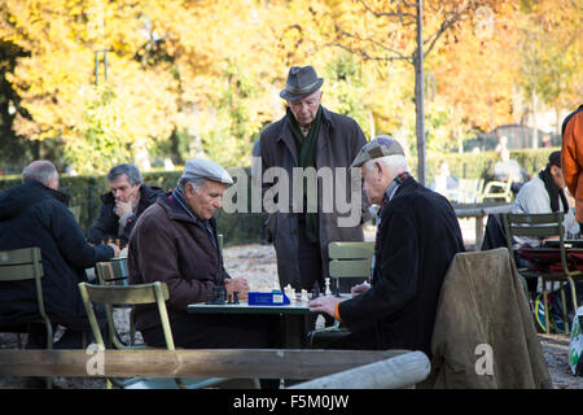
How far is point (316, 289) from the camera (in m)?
9.355
